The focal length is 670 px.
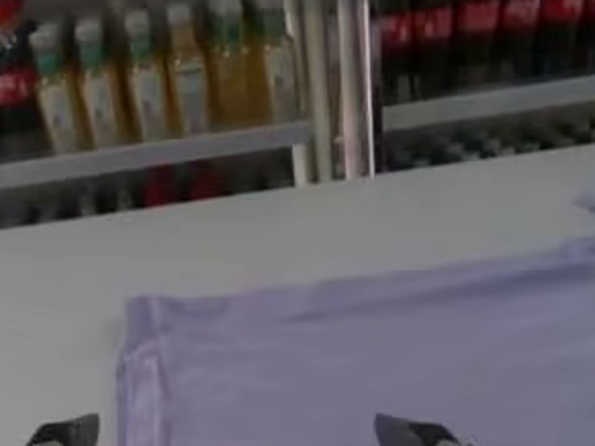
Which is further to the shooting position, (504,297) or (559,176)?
(559,176)

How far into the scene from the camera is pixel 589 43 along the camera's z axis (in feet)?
3.97

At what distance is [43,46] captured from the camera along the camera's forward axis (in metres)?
1.02

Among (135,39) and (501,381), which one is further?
(135,39)

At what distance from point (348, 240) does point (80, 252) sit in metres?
0.21

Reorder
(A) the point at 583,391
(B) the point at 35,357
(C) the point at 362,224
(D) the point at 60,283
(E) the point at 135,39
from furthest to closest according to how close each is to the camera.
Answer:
(E) the point at 135,39 > (C) the point at 362,224 > (D) the point at 60,283 > (B) the point at 35,357 > (A) the point at 583,391

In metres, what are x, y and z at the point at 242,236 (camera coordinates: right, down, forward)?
(-0.045, 0.011, 0.529)

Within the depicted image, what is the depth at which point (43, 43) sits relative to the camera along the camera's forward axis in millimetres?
1025

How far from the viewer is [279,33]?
43.08 inches

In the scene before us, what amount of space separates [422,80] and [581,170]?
60.5cm

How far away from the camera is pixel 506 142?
1406mm

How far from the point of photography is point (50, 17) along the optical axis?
1187mm

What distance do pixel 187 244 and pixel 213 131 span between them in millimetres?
612

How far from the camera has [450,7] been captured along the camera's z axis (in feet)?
3.76

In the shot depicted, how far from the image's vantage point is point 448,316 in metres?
0.40

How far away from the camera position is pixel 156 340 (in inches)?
15.42

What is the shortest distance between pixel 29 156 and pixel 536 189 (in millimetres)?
800

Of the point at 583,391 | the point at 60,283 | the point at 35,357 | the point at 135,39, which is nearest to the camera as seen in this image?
the point at 583,391

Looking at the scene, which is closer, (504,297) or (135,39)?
(504,297)

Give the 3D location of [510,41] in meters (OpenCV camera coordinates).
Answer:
(0.342, -0.294, 1.176)

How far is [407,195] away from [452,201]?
0.04 meters

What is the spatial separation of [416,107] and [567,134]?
450mm

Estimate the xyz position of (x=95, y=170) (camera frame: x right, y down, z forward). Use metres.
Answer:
(-0.334, -0.086, 1.077)
